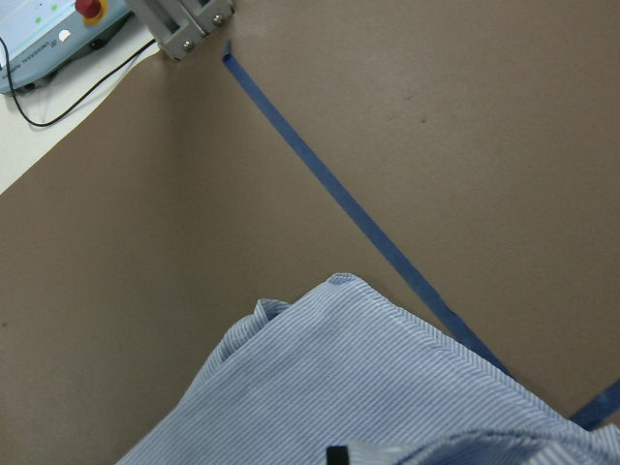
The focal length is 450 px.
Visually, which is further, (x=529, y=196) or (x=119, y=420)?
(x=119, y=420)

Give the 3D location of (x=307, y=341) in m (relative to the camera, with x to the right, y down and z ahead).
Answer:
(-0.002, 0.067, 0.273)

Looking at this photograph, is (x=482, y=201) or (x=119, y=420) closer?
(x=482, y=201)

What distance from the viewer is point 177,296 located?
0.316 meters

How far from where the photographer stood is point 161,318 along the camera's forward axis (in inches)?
12.43

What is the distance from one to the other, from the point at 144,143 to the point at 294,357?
21.6 cm

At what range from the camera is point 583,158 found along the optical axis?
0.256 metres

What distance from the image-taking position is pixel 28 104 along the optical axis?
581 mm

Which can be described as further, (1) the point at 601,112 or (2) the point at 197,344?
(2) the point at 197,344

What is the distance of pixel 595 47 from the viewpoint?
0.268 m

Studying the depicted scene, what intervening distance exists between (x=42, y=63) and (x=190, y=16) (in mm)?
318

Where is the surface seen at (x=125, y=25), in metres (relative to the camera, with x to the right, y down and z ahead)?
(-0.233, -0.258, 0.562)

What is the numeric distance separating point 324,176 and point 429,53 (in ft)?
0.361

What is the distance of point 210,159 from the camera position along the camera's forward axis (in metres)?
0.342

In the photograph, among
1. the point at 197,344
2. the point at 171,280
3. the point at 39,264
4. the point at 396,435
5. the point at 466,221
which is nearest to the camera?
the point at 396,435

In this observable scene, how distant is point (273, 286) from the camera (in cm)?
29.5

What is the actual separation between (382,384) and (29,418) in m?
0.262

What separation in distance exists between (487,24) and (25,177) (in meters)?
0.396

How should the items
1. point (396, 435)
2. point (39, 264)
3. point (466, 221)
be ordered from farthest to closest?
1. point (39, 264)
2. point (466, 221)
3. point (396, 435)

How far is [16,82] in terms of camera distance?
1.850 feet

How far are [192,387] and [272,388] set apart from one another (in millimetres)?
55

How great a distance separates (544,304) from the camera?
24.0 centimetres

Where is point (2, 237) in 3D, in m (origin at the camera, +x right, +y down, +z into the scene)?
(-0.268, 0.006, 0.387)
